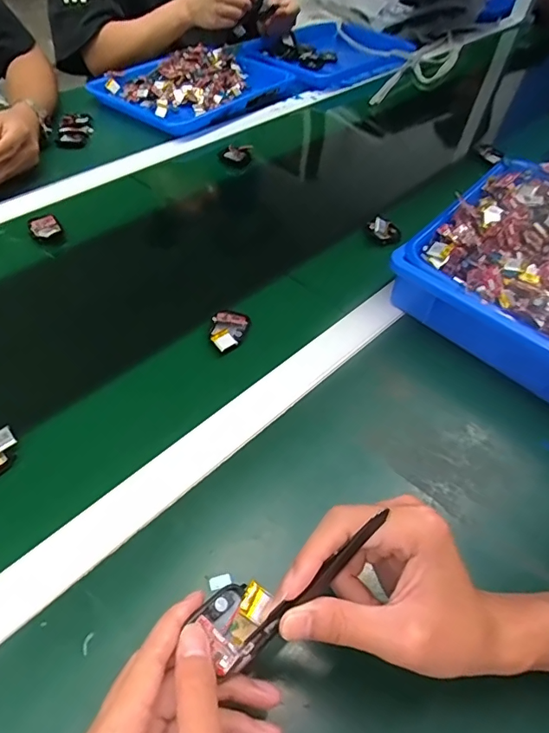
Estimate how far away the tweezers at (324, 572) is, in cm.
25.5
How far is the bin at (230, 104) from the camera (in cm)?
91.7
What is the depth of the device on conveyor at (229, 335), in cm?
50.1
